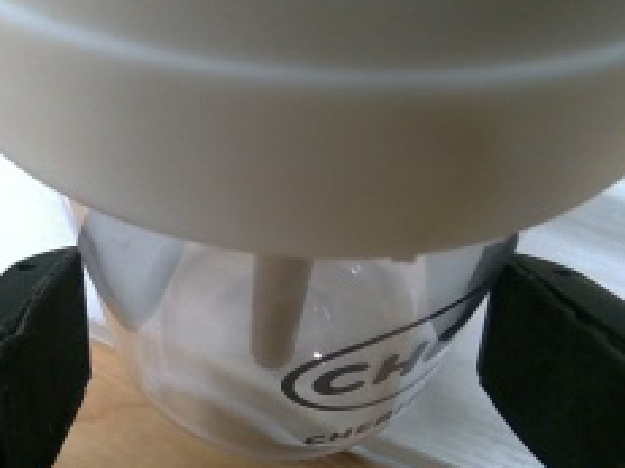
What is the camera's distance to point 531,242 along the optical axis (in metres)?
0.166

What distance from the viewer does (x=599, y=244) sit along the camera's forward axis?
166 mm

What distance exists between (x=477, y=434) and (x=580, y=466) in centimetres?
5.1

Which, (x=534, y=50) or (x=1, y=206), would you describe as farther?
(x=1, y=206)

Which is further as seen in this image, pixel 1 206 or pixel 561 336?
pixel 1 206

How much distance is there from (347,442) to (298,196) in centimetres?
8.1

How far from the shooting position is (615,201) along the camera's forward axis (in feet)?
0.583

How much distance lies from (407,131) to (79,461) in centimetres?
12.4

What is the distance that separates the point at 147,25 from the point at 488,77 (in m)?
0.023

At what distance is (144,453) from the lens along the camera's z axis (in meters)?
0.134

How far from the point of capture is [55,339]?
8.0 centimetres

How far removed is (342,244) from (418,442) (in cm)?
9.1

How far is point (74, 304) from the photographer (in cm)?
8.9

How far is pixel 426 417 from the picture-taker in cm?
13.1

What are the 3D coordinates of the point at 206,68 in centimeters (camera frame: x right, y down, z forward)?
(-0.7, -1.1, 4.0)

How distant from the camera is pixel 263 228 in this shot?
1.93 inches

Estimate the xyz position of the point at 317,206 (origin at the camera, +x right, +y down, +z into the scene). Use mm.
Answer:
(0, -2, 48)

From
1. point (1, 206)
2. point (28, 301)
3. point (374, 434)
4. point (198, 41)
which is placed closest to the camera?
point (198, 41)

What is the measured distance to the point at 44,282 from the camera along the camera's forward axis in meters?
0.081

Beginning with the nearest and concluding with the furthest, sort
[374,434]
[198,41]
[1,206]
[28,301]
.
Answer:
[198,41] < [28,301] < [374,434] < [1,206]

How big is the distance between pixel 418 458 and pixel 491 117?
0.102 m

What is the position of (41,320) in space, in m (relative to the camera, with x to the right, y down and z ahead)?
(-0.037, 0.012, 0.076)

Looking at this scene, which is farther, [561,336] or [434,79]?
[561,336]
